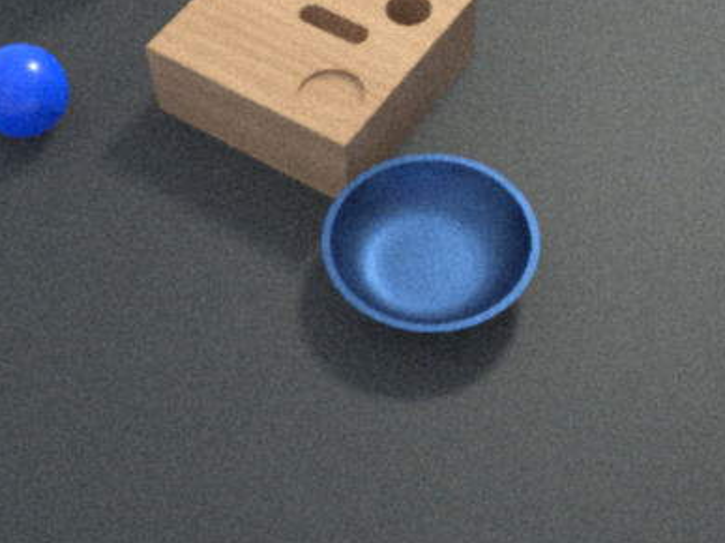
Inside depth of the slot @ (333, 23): 0.01 m
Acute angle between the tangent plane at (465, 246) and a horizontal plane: 0 degrees
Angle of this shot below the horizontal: 56 degrees
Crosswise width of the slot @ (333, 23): 0.01 m
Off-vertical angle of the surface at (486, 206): 45 degrees
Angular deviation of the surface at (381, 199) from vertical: 43 degrees
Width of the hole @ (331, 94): 0.03 m
